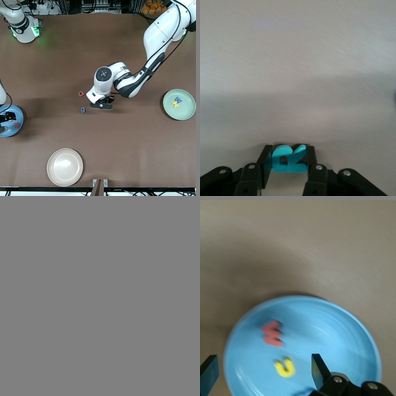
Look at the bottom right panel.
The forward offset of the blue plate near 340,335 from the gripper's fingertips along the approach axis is 1.7 inches.
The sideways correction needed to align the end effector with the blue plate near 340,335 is 3.8 inches right.
